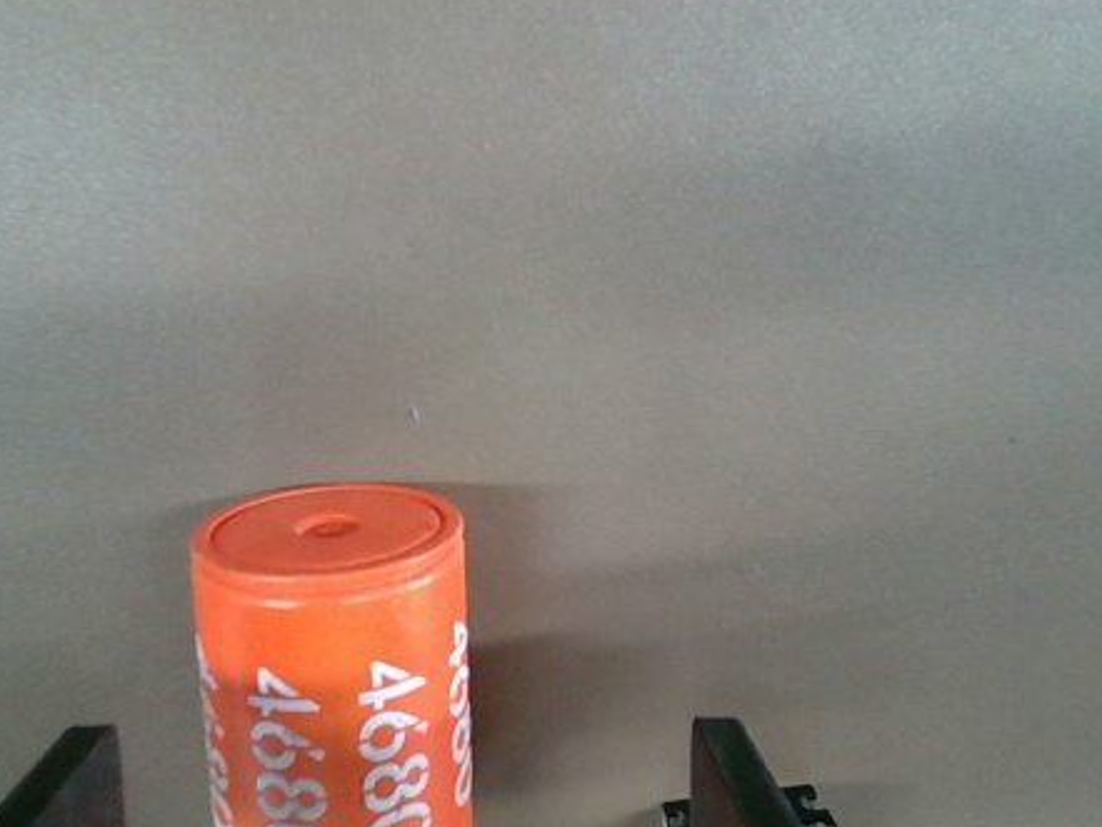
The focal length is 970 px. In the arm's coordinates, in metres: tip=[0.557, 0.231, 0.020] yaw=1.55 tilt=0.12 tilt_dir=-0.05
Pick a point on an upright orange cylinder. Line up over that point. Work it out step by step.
Upright orange cylinder: pixel (333, 728)
Spot straight below the gripper: (411, 744)
Gap right in the image ≈ -0.011 m
Gap up in the image ≈ 0.010 m
Image right, in the arm's axes = (cos(yaw), sin(yaw)) = (cos(1.55), sin(1.55)) = (0.021, 1.000)
Image up, in the arm's axes = (-sin(yaw), cos(yaw)) = (-1.000, 0.021)
Move = gap right × image right + gap up × image up = -0.011 × (0.021, 1.000) + 0.010 × (-1.000, 0.021) = (-0.010, -0.011) m
Target = tip + move = (0.557, 0.231) + (-0.010, -0.011) = (0.547, 0.220) m
Length of the move = √((-0.010)² + (-0.011)²) = 0.015 m
Lined up before moving (within 0.02 m)? 0.015 < 0.02, so yes
